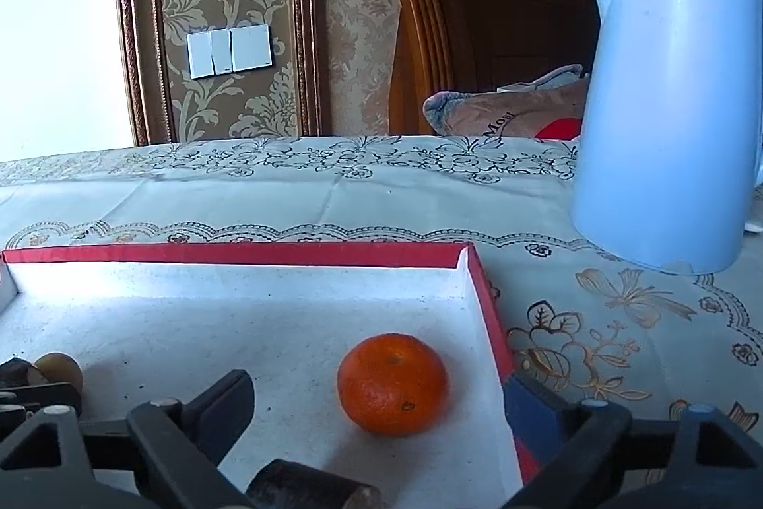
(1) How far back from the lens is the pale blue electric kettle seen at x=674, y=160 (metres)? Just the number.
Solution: 0.282
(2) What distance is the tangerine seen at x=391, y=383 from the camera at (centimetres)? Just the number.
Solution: 18.1
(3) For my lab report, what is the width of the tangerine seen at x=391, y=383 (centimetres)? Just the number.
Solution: 4.4
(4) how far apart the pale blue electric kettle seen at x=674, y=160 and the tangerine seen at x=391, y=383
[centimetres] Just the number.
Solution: 24.4
